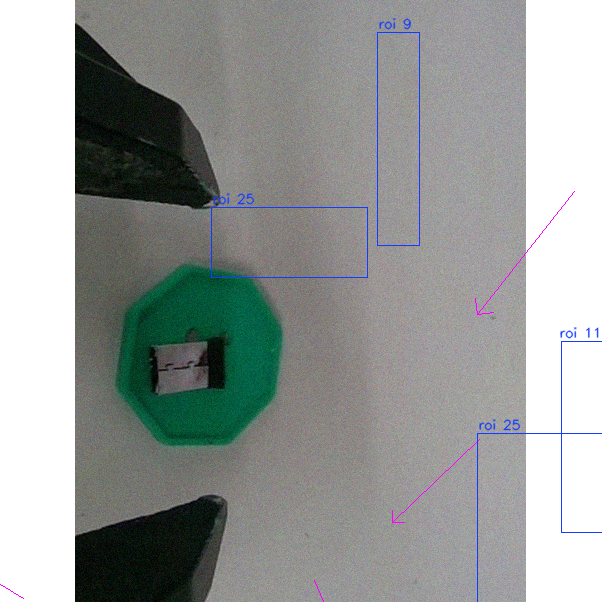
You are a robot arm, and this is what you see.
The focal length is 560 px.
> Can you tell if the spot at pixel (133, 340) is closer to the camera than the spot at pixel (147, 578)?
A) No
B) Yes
A
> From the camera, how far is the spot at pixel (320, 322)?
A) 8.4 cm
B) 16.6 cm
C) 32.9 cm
B
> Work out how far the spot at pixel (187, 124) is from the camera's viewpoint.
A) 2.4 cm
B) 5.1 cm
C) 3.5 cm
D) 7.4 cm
D
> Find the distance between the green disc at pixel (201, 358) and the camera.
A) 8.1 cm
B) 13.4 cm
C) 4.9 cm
B
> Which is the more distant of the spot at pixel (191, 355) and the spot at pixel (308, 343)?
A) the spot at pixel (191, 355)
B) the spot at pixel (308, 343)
B
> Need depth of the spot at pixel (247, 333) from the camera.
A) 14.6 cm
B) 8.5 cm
A
